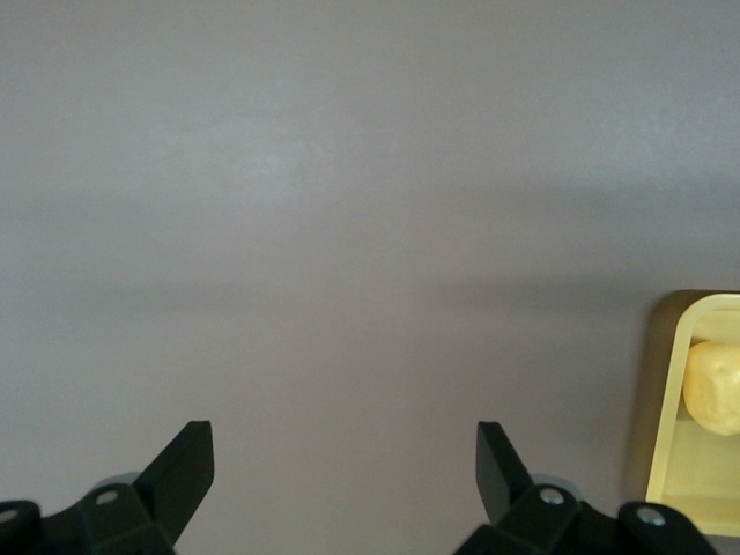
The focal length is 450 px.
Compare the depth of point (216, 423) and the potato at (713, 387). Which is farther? point (216, 423)
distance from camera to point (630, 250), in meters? 0.420
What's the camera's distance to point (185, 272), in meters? 0.472
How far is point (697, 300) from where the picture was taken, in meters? 0.409
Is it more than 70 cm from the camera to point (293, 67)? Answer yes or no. No
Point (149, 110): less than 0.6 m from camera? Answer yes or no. Yes
